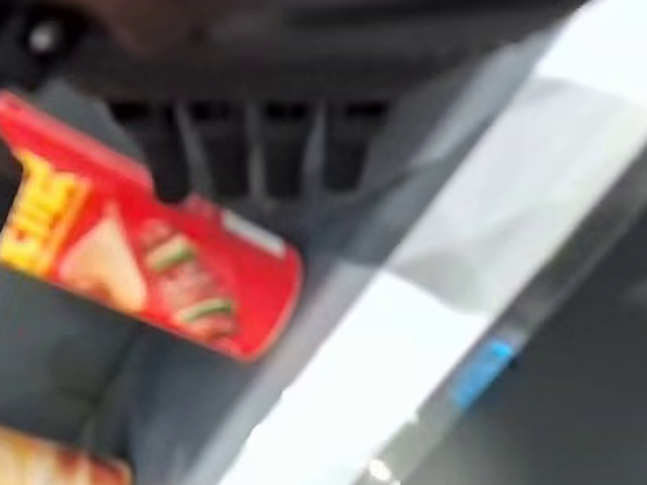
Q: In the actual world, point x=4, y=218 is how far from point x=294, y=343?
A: 6.0 in
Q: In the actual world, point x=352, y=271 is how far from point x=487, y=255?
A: 2.2 in
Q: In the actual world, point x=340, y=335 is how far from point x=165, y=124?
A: 4.4 in
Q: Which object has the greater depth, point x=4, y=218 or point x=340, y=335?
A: Point x=340, y=335
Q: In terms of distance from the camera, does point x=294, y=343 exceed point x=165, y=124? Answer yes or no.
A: Yes
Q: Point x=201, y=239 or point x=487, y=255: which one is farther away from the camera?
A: Point x=201, y=239
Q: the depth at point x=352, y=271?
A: 8.4 in
